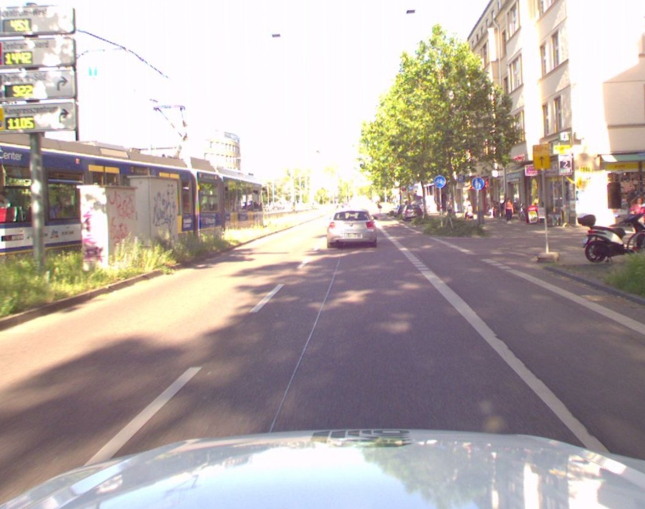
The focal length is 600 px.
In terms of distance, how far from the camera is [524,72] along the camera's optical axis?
114 feet

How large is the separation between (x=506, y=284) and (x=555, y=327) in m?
3.97

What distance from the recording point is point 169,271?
13939mm

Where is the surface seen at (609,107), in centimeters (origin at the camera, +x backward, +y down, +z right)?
(-2857, -720, 1426)

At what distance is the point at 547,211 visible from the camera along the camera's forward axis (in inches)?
1342

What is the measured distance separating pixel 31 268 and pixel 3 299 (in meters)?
2.30

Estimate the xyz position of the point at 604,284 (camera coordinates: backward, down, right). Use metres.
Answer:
(-10.05, 0.48, 4.80)

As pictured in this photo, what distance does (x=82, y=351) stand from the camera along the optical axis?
254 inches

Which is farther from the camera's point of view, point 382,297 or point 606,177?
point 606,177

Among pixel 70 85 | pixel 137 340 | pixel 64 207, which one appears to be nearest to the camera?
pixel 137 340

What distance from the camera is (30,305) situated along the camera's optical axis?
29.1ft

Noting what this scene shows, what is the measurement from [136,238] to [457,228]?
19.4 metres

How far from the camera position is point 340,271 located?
1385cm

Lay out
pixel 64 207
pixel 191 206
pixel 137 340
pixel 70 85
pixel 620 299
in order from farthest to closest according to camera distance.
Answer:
pixel 191 206 → pixel 64 207 → pixel 70 85 → pixel 620 299 → pixel 137 340

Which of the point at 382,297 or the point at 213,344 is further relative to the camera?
the point at 382,297

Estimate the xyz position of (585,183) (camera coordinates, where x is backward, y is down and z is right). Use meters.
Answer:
(-29.10, -3.50, 13.11)

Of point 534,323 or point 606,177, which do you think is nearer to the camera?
point 534,323

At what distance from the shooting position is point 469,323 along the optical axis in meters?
7.50

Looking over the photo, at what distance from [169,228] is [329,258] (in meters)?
4.54

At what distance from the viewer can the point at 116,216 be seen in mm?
12656

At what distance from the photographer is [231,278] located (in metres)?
13.0

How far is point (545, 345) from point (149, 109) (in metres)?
20.7

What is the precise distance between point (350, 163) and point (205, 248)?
43338mm
